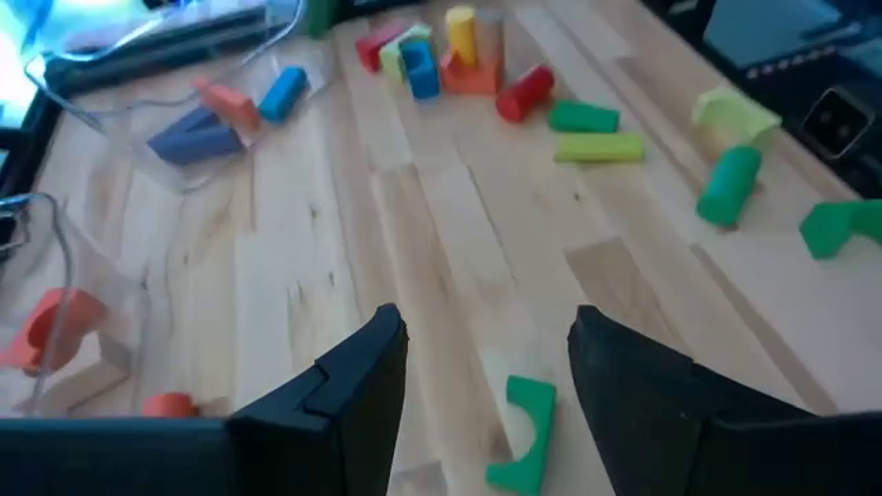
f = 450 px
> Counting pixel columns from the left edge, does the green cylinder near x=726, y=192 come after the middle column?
yes
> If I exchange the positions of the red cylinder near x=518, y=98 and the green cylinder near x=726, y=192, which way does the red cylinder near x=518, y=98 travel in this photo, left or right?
right
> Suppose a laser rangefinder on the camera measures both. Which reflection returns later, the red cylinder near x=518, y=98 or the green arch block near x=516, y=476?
the red cylinder
